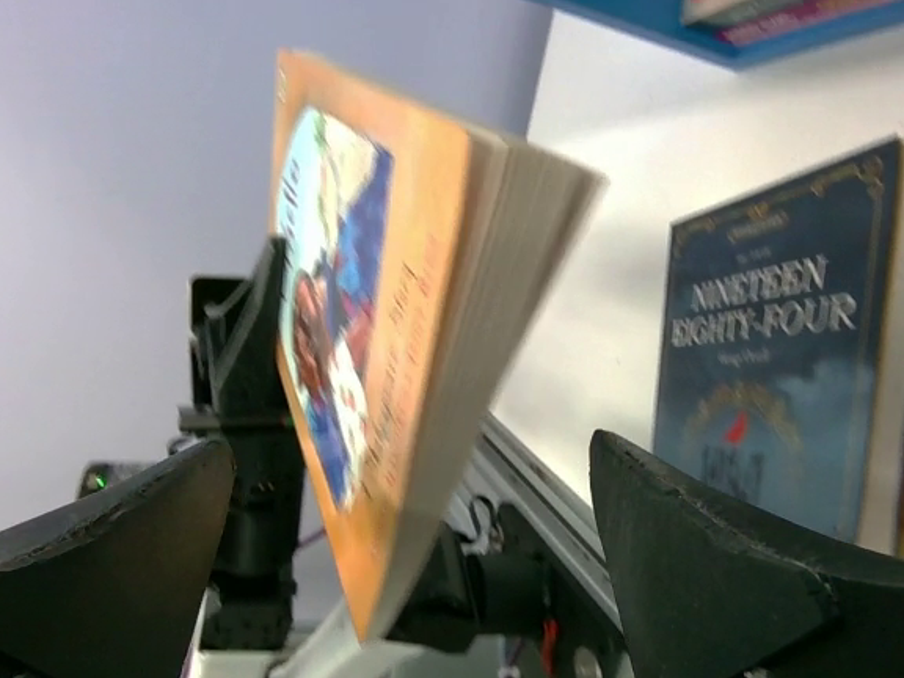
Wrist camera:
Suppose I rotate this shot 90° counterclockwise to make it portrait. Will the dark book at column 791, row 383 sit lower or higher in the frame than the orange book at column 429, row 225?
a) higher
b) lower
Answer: a
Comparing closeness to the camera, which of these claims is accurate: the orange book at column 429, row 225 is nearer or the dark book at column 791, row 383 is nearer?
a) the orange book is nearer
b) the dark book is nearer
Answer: a
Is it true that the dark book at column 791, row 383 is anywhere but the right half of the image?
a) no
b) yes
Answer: a
